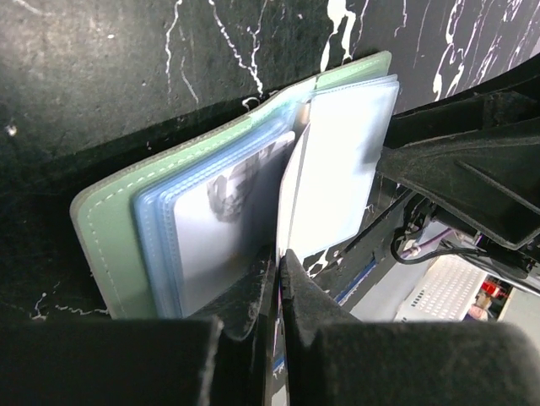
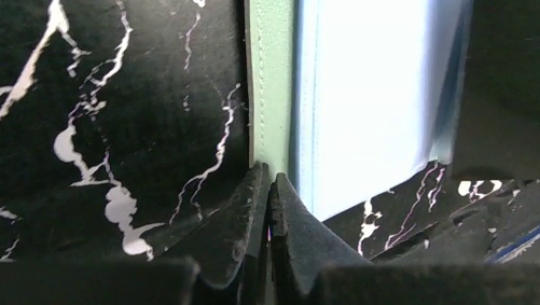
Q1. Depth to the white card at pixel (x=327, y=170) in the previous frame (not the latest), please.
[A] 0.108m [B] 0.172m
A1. B

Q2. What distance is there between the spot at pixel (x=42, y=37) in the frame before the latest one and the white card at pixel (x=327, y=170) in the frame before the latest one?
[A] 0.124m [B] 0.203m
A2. A

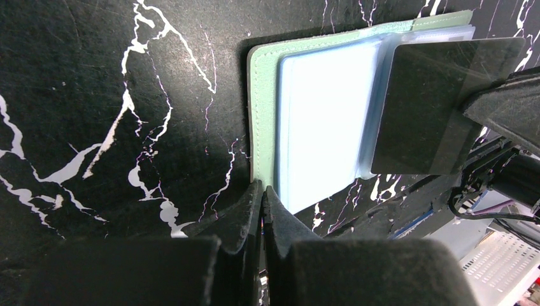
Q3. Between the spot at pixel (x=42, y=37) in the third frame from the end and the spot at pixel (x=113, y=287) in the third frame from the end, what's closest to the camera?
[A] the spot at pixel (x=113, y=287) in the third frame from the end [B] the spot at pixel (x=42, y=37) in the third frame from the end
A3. B

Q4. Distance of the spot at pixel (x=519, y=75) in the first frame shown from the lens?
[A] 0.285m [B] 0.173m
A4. B

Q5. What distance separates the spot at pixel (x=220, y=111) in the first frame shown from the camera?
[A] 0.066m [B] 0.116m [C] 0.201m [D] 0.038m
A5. B

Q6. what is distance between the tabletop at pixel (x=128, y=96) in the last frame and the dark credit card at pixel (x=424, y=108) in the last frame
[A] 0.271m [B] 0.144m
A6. B

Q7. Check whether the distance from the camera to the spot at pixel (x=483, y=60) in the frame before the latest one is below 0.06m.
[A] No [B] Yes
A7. A

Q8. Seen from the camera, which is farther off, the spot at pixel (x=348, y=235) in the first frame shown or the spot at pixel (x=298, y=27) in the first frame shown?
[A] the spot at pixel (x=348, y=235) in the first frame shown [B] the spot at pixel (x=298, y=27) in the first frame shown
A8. A

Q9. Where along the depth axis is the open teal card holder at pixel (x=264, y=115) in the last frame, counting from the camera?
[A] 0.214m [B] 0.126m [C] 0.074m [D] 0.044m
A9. B

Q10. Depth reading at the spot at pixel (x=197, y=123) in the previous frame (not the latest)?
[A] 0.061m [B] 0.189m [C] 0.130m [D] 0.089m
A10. C

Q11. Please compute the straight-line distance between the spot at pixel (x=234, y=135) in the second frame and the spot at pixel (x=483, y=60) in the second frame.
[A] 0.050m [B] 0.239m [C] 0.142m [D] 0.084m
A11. D

